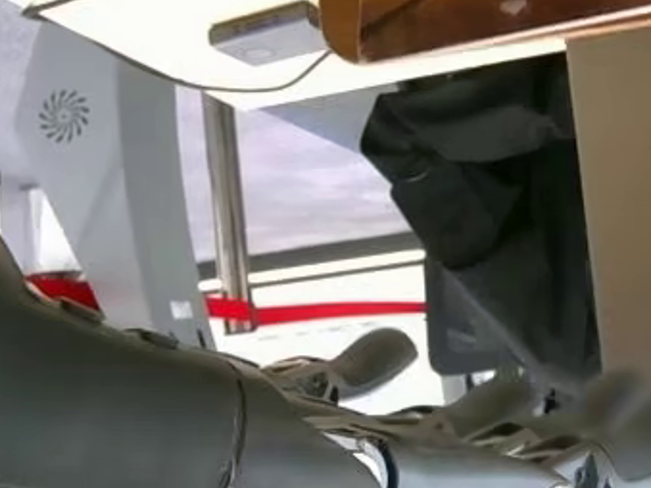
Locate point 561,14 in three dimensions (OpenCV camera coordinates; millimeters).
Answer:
(38, -37, 129)

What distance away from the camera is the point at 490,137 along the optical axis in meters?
0.852

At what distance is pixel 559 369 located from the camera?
0.864m

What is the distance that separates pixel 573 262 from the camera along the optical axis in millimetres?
848

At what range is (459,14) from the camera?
0.137 meters

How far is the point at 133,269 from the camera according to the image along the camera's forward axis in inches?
58.63

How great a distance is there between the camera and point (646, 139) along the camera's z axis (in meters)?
0.336

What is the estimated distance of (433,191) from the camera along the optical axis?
0.908 meters

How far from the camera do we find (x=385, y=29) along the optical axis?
0.141 metres

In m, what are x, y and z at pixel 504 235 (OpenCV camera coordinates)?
(0.196, -0.009, 0.888)

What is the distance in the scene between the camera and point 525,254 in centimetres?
87.2
